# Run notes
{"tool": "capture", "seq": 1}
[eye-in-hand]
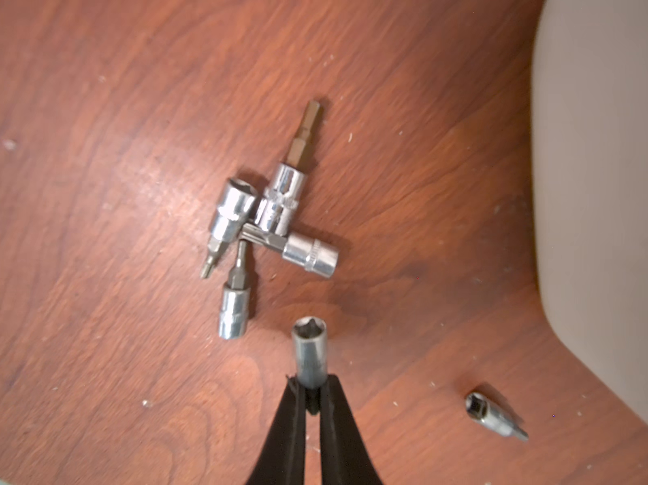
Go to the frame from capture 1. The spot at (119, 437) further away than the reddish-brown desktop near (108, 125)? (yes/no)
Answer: yes
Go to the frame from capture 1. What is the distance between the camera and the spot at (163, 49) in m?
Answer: 0.074
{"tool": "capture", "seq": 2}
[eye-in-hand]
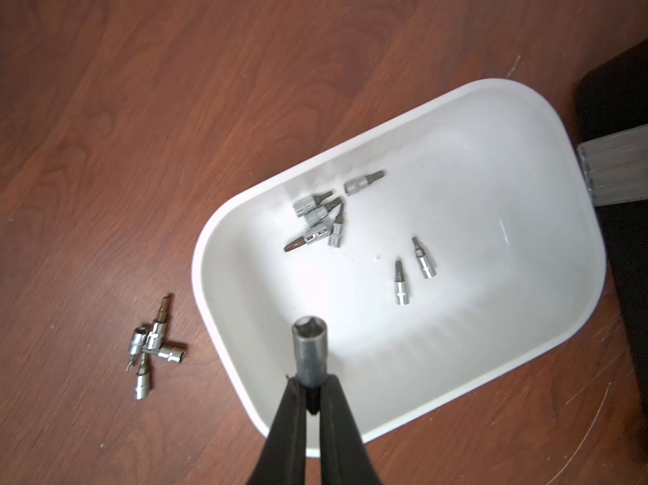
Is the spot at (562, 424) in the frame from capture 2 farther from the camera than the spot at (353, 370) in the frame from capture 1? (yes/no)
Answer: yes
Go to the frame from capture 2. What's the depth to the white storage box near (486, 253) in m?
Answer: 0.241
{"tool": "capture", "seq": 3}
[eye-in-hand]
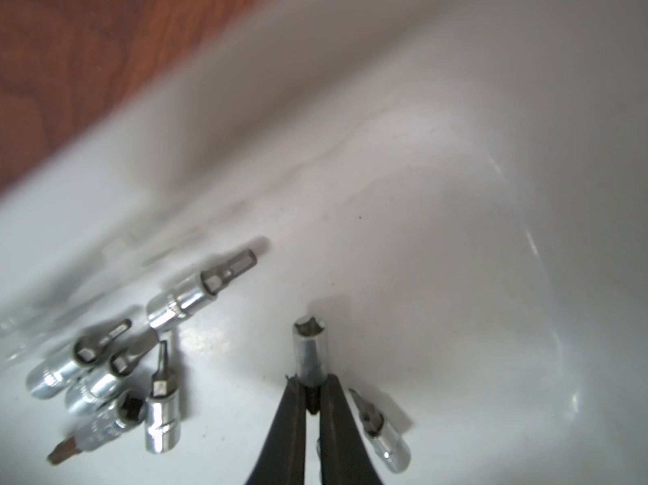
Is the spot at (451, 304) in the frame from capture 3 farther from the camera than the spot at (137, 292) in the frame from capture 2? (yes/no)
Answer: no
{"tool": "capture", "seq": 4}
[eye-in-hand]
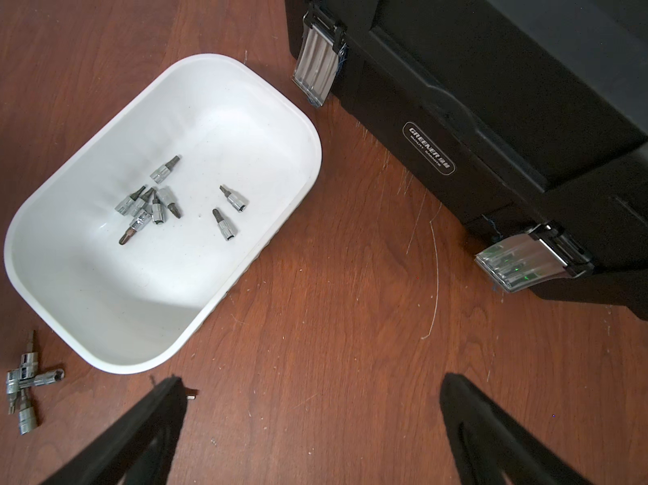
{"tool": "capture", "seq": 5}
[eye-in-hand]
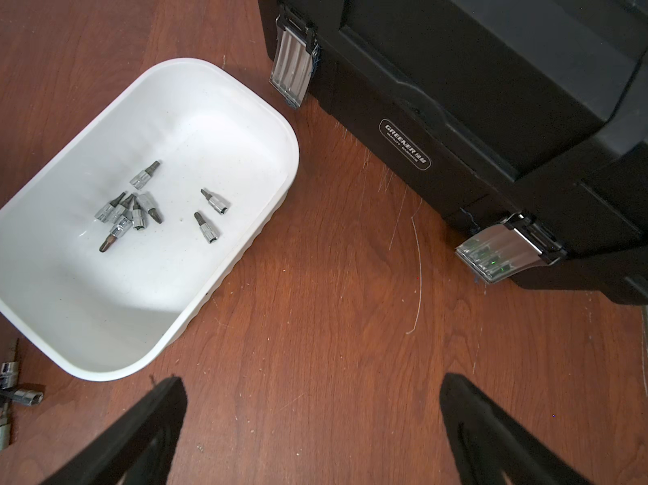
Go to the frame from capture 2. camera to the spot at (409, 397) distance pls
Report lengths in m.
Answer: 0.185
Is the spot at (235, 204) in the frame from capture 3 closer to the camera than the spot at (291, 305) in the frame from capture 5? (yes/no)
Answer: yes
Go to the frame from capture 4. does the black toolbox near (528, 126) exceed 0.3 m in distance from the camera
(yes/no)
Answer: no
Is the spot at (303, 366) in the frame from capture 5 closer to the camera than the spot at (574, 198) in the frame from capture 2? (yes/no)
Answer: no
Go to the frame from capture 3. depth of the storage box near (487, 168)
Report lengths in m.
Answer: 0.085
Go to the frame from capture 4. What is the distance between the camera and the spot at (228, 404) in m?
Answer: 0.248
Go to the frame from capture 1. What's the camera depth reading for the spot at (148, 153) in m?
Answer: 0.083
